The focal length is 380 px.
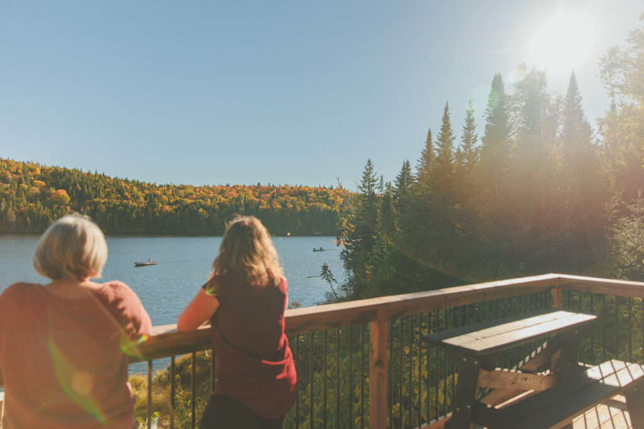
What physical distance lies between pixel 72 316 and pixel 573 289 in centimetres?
408

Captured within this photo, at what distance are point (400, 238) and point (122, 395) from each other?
50.6ft

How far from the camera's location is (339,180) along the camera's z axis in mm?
25469

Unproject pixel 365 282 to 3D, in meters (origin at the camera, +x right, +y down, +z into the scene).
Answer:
(2.12, 3.34, 18.64)

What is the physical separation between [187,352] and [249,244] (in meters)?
0.55

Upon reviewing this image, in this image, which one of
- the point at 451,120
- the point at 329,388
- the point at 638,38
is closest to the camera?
the point at 329,388

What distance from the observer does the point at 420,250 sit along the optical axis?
15523mm

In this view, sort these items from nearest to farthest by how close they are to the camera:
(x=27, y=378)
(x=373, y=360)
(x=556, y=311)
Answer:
1. (x=27, y=378)
2. (x=373, y=360)
3. (x=556, y=311)

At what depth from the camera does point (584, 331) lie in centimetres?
280

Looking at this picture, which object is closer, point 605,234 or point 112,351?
point 112,351

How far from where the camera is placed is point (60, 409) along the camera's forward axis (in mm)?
1233

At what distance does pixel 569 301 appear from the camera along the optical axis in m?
3.85

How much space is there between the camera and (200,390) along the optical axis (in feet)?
46.8

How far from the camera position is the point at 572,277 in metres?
3.75

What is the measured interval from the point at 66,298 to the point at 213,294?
1.65ft

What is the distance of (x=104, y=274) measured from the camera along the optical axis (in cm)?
4150

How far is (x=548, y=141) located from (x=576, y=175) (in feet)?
16.2

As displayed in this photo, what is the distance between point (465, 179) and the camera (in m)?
15.7

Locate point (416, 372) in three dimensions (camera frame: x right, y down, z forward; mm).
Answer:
(1122, 1879, 4492)

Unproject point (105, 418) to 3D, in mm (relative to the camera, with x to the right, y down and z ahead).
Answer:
(-745, 702, 1306)

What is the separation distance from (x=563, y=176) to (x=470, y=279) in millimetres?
5208

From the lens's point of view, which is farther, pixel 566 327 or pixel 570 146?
pixel 570 146

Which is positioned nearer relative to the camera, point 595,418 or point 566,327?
point 566,327
